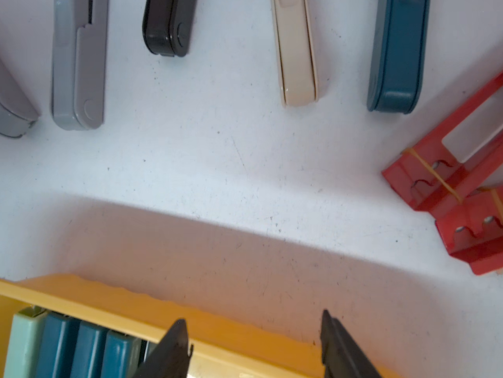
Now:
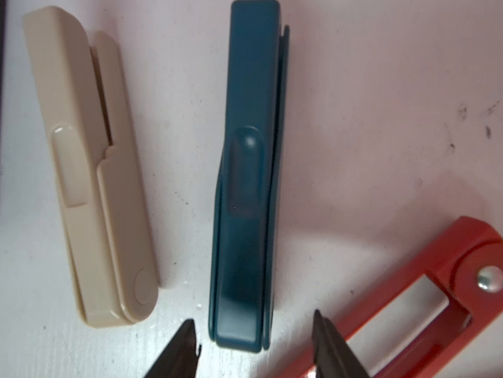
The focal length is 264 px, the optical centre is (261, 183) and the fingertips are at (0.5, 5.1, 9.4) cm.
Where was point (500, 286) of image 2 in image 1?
out of view
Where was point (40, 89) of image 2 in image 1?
out of view
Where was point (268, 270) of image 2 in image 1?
[422, 49]
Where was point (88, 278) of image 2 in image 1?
[292, 60]
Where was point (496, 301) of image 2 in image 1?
out of view
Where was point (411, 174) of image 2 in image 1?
out of view
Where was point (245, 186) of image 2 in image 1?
out of view
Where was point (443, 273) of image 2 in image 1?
out of view
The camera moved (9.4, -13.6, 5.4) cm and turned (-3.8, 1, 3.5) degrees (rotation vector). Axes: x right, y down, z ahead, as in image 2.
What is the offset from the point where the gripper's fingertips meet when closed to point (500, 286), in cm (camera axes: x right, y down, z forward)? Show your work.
Match in image 1: out of view, so can't triangulate
Depth ≈ 10.0 cm
Right of the camera ≈ 9.1 cm
Down from the camera ≈ 3.6 cm
From the fingertips = (right, down, depth) − fingertips = (9.1, 3.6, 10.0) − (0.5, 5.1, 9.4) = (8.6, -1.5, 0.6) cm
Between the fingers? no
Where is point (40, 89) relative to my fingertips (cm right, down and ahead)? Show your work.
Match in image 1: out of view, so can't triangulate
Depth ≈ 12.0 cm
Right of the camera ≈ -10.1 cm
Down from the camera ≈ -4.0 cm
From the fingertips = (right, down, depth) − fingertips = (-10.1, -4.0, 12.0) − (0.5, 5.1, 9.4) = (-10.6, -9.1, 2.6) cm
Between the fingers? no
